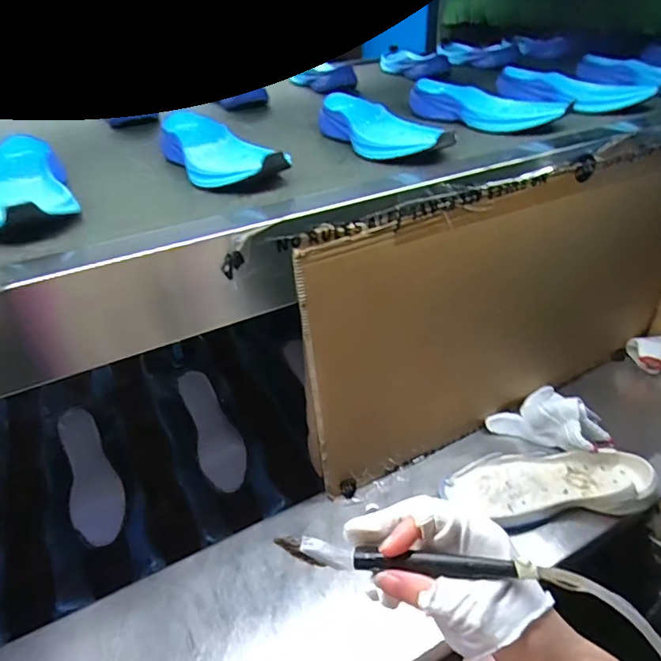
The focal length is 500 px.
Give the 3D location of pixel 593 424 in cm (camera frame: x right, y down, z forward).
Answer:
(37.9, 13.5, 71.7)

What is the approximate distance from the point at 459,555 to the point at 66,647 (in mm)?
507

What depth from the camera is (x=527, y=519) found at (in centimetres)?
64.3

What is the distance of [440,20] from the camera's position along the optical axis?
4.489 ft

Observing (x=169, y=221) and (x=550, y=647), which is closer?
(x=550, y=647)

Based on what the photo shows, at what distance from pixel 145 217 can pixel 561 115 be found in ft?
1.737

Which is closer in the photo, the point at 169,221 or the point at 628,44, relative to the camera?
the point at 169,221

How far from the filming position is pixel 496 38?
127.7cm

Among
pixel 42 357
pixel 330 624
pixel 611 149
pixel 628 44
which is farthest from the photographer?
pixel 628 44

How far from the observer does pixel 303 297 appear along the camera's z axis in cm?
51.0

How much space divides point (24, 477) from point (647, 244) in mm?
1157

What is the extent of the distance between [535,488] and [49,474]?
754 millimetres

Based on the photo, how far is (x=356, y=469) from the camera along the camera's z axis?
2.298ft

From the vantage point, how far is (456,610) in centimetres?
29.2

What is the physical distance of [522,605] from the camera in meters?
0.292

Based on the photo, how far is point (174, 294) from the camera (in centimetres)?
75.2

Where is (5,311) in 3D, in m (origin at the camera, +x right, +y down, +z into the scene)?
(-0.508, -0.029, 0.778)

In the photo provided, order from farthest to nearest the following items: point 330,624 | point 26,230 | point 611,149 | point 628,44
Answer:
point 628,44 → point 611,149 → point 330,624 → point 26,230

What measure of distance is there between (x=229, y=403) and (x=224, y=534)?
25.5 centimetres

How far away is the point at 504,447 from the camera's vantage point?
78.8 centimetres

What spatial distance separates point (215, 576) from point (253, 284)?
1.276 feet

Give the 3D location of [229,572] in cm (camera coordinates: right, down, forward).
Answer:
(-12.6, 30.3, 62.3)

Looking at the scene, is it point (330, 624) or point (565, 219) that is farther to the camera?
point (565, 219)
